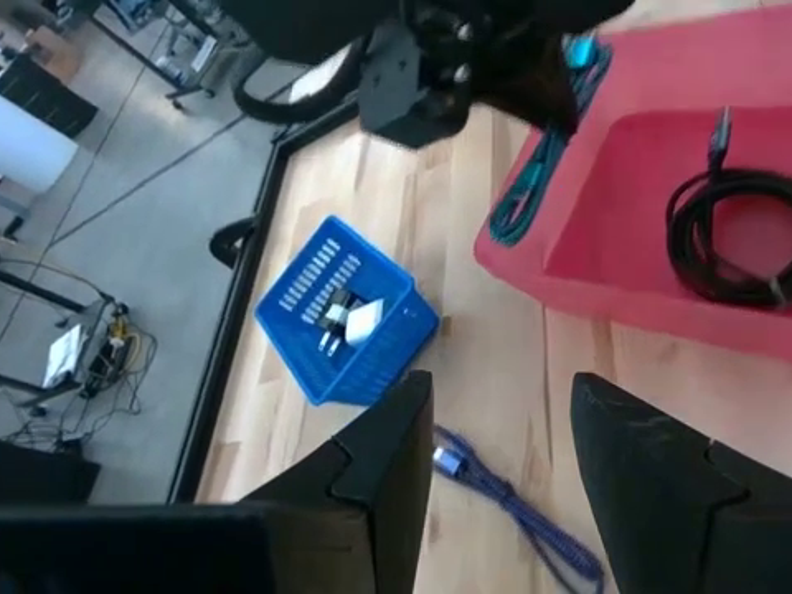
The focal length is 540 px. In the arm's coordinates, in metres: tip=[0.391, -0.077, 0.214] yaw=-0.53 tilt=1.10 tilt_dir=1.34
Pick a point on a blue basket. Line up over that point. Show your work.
Blue basket: at (339, 261)
Spot straight below the gripper: (696, 578)
Offset right in the image ≈ -0.233 m
Offset up in the image ≈ 0.279 m
Image right, in the arm's axes = (cos(yaw), sin(yaw)) = (cos(-0.53), sin(-0.53)) = (0.863, -0.506)
Image up, in the arm's axes = (-sin(yaw), cos(yaw)) = (0.506, 0.863)
Move = offset right · image right + offset up · image up = -0.233 · (0.863, -0.506) + 0.279 · (0.506, 0.863) = (-0.060, 0.359) m
Goal = tip + move = (0.391, -0.077) + (-0.060, 0.359) = (0.331, 0.282) m
Distance to move = √((-0.060)² + 0.359²) = 0.364 m
Lined up to begin with (within 0.02 m)? 0.364 ≥ 0.02, so no
